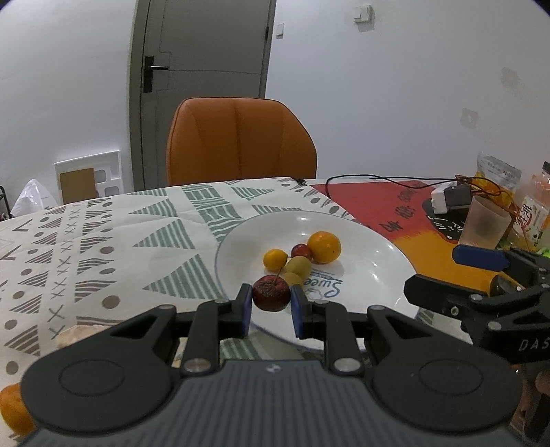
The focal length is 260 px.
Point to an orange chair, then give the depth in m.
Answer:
[240, 140], 0.731 m

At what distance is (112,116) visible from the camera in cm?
118.0

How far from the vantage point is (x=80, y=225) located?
11.77 inches

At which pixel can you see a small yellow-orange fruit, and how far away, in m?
(274, 259), 0.263 m

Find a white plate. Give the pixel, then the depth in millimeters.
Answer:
(371, 271), 275 millimeters

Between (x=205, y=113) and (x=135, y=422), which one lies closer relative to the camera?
(x=135, y=422)

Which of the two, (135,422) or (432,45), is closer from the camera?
(135,422)

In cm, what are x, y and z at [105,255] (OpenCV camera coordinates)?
(-19.7, 3.1, 25.4)

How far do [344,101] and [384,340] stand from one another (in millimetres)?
1127

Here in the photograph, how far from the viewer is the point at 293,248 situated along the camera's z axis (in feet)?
0.917

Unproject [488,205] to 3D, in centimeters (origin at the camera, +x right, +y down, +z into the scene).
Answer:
(39.6, -4.3, 34.4)

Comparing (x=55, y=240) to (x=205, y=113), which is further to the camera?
(x=205, y=113)

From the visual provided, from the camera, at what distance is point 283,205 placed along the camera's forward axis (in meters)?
0.414

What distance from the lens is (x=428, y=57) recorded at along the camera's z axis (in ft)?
1.903

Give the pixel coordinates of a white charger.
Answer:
(450, 199)

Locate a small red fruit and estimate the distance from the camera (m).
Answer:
[302, 252], 0.273 m

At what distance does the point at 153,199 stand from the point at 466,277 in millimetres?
516

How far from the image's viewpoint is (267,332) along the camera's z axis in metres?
0.166

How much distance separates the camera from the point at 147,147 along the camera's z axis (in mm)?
1384

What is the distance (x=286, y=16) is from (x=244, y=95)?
61.2cm

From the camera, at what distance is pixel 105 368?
49 millimetres

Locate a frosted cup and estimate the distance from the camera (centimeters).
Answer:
(484,224), 31.2 centimeters

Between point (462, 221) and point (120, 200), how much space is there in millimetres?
718
